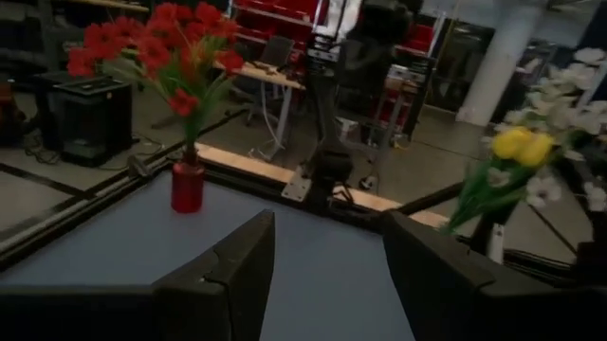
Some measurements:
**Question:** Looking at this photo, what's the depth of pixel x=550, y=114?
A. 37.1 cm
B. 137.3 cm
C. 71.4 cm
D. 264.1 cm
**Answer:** A. 37.1 cm

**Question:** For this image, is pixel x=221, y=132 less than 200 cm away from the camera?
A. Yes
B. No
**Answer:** B. No

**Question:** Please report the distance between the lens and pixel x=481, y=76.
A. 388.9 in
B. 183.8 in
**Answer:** B. 183.8 in

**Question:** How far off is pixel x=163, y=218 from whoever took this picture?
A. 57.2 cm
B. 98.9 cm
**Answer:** A. 57.2 cm

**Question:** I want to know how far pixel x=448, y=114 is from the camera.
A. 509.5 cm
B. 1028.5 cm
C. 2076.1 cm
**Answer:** A. 509.5 cm

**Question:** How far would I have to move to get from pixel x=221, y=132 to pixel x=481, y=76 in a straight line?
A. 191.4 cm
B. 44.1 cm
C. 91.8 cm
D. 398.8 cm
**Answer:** D. 398.8 cm

